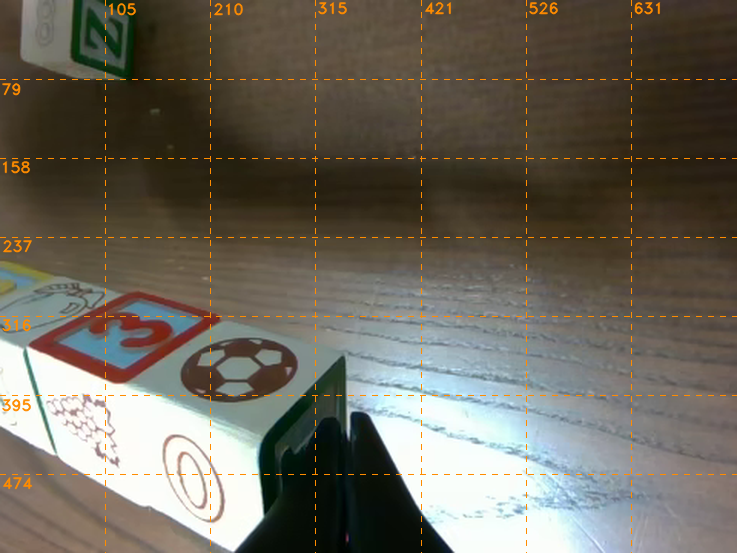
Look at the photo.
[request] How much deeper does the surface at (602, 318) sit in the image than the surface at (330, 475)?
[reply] 84 millimetres
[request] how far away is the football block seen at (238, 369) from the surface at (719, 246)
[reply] 132 millimetres
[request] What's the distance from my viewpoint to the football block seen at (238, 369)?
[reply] 96 millimetres
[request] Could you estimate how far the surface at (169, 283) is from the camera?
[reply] 211 millimetres
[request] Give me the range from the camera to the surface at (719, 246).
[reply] 143 millimetres
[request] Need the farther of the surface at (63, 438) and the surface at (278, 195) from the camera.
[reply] the surface at (278, 195)
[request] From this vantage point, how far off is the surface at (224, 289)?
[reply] 201 millimetres
